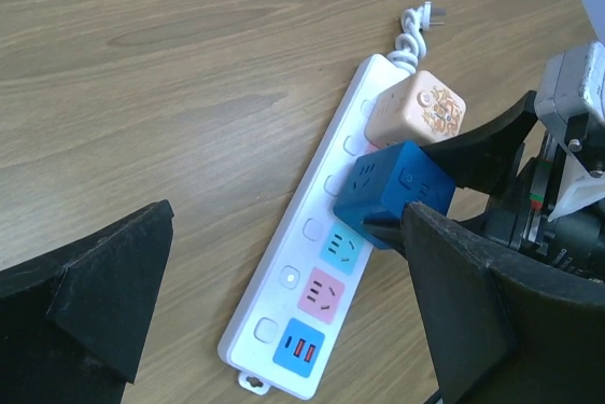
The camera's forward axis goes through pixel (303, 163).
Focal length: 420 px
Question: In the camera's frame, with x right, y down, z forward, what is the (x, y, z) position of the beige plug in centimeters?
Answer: 9.2, -4.3, 33.6

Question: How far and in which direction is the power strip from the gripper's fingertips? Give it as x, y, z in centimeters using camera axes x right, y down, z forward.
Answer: -1.1, 11.3, 16.1

